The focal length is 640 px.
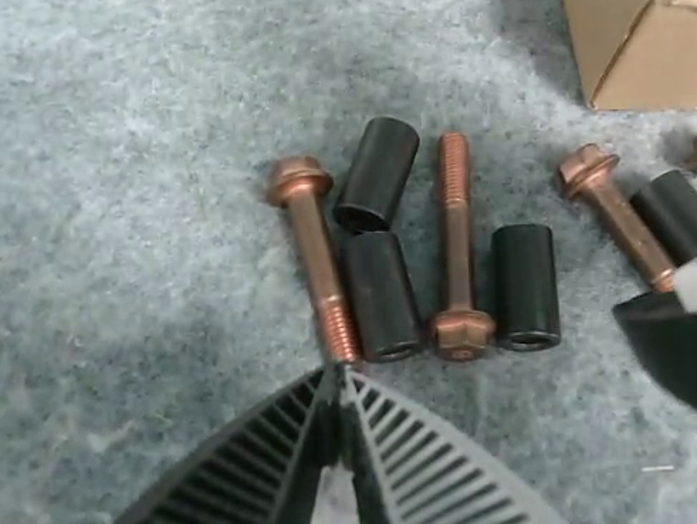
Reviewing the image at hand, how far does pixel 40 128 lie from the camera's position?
8.41 inches

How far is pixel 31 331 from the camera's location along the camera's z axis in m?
0.19

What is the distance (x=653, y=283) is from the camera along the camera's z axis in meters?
0.19

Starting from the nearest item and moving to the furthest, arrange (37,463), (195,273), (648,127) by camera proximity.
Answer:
(37,463) → (195,273) → (648,127)

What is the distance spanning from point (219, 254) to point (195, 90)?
0.06 meters

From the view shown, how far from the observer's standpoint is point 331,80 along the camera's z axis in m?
0.22

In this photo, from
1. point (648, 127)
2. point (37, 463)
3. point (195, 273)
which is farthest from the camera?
point (648, 127)

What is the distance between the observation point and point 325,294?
182 mm

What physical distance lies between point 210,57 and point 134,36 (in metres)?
0.03

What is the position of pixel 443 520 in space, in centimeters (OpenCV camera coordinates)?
(1.2, 3.4, 8.2)

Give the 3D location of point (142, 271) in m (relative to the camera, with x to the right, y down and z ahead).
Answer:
(-0.061, 0.003, 0.193)

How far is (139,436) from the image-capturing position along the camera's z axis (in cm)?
17.3

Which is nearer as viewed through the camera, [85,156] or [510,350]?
[510,350]

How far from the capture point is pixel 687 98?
211 mm

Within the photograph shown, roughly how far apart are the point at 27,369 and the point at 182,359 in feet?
0.14

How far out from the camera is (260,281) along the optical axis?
19.2cm

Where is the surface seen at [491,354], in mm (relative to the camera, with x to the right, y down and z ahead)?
(41, 27, 182)

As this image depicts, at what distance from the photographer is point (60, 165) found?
8.19 inches

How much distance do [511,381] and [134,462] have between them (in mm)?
105

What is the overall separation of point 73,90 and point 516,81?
5.88 inches

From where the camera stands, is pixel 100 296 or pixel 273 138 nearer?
pixel 100 296

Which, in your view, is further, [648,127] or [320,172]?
[648,127]

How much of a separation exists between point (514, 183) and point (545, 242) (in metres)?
0.03
